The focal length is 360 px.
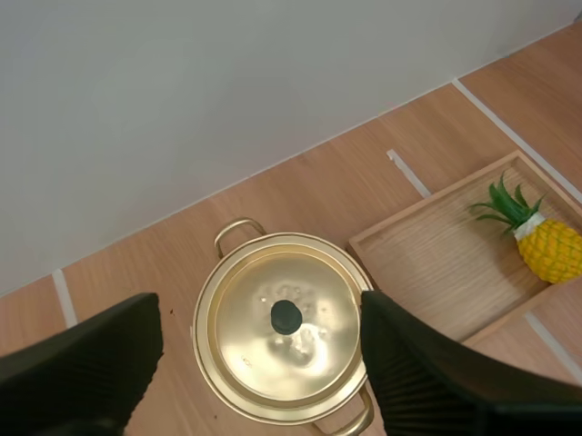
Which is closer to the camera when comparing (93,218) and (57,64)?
(57,64)

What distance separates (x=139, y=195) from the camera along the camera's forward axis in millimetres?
391

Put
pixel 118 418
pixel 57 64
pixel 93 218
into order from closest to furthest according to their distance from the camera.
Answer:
pixel 118 418 → pixel 57 64 → pixel 93 218

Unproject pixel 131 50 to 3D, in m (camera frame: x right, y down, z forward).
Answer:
(-0.117, -0.118, 0.248)

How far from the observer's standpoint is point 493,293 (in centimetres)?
38.8

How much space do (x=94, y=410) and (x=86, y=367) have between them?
0.011 m

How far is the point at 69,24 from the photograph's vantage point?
0.703ft

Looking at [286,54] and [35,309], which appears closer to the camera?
[286,54]

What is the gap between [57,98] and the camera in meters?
0.250

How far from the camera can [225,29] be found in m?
0.272

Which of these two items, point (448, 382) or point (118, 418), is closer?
point (448, 382)

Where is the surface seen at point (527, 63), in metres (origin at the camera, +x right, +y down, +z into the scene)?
(0.363, -0.243, 0.551)

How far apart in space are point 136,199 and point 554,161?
1.748 feet

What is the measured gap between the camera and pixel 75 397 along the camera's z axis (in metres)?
0.073

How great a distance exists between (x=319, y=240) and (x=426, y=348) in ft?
0.908

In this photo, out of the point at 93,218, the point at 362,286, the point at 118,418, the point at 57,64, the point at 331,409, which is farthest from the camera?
the point at 93,218

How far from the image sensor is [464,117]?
1.667ft

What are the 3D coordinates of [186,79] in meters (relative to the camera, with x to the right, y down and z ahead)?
(-0.092, -0.115, 0.293)

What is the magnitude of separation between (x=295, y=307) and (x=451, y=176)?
0.293 meters

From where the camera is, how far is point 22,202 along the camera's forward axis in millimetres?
313

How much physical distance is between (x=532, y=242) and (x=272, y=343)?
28.6 cm

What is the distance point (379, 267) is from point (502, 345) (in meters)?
0.149

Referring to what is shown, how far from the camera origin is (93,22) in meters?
0.220
